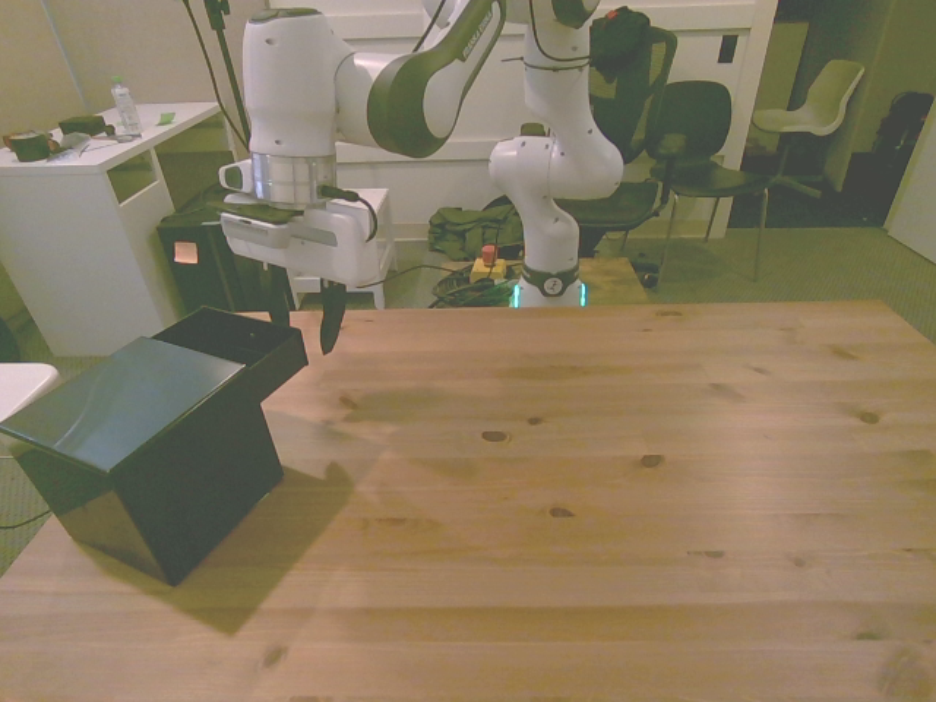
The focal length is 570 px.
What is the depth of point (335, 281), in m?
0.62
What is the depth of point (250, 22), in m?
0.52
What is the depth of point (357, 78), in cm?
57.3
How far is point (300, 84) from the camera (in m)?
0.53
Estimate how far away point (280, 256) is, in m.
0.63
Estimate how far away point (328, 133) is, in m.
0.58
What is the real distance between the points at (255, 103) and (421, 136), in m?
0.16
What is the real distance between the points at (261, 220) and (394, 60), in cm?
22.1
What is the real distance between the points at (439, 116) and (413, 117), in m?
0.03
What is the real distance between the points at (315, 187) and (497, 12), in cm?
29.9
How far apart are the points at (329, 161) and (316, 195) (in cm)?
3.7
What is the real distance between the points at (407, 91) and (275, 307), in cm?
29.3
